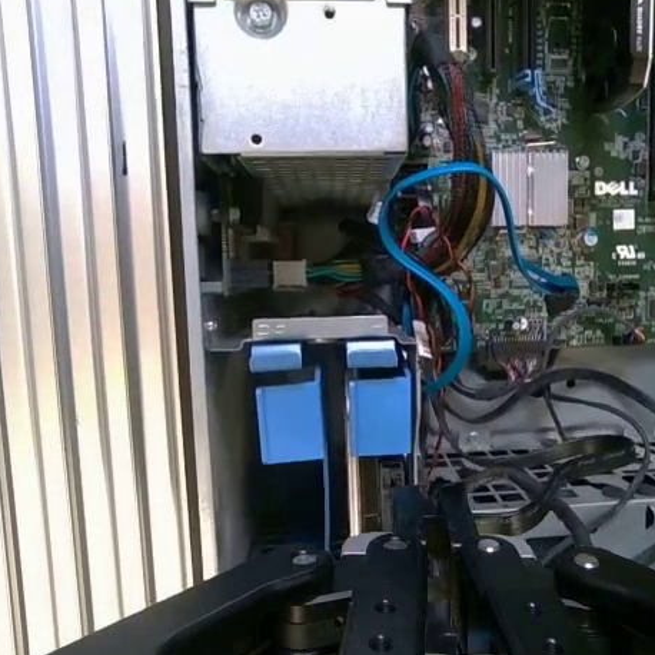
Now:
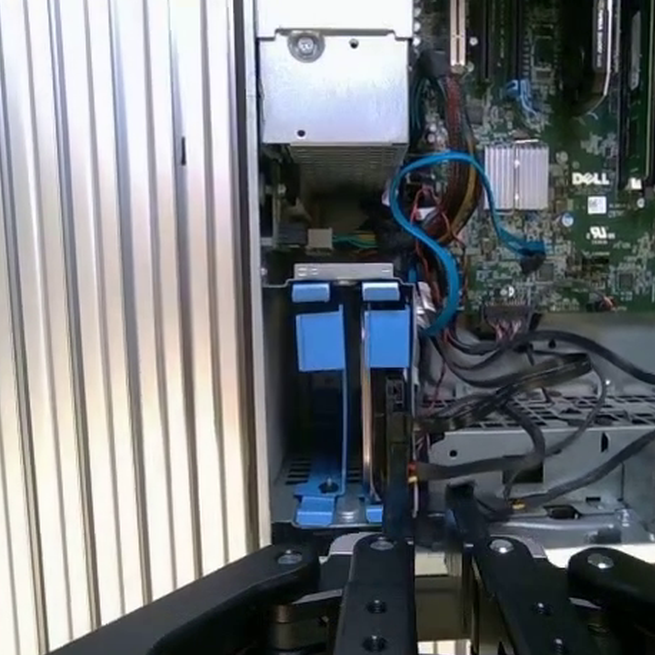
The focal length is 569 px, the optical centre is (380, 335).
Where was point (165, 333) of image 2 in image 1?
[106, 381]
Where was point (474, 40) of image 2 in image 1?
[476, 21]
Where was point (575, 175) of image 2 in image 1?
[598, 183]
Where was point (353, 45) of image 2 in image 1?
[329, 13]
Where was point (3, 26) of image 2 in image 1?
out of view
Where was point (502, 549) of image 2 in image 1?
on the gripper
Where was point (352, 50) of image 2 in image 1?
[327, 21]
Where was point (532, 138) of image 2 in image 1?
[547, 139]
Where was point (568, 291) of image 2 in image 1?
[591, 321]
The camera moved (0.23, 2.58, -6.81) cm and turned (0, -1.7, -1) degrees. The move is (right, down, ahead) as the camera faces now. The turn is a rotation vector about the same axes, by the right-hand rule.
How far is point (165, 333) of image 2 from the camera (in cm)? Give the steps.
Match in image 1: (106, 381)
Lens distortion: small
Without the rotation = (106, 381) rotated by (0, 1.7, 1) degrees = (126, 376)
Shift in y = 376 - 333 = 43 px
Pixels from centre = 376 - 335 = 41 px
Depth = (focal length * move down - pixels from centre * move ahead) / shift = (569 * 2.58 - 41 * (-6.81)) / 43 = (1468.02 - (-279.21)) / 43 = 1747.23 / 43 = 40.6 cm
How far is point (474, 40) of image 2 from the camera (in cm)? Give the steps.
Match in image 1: (476, 21)
Lens distortion: small
Without the rotation = (476, 21) rotated by (0, 1.7, 1) degrees = (499, 21)
Shift in x = 499 - 474 = 25 px
Pixels from centre = 499 - 380 = 119 px
Depth = (focal length * move right - pixels from centre * move ahead) / shift = (569 * 0.23 - 119 * (-6.81)) / 25 = (130.87 - (-810.39)) / 25 = 941.26 / 25 = 37.7 cm
